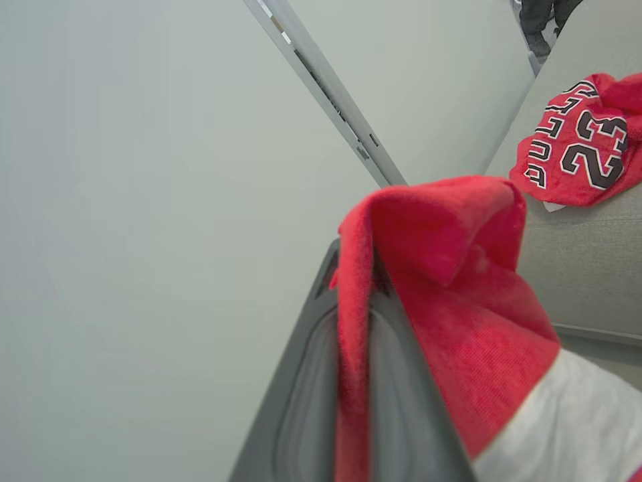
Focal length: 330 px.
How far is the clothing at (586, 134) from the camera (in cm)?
43.6
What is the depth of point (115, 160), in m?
0.461
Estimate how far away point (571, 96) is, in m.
0.426
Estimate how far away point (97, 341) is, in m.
0.447
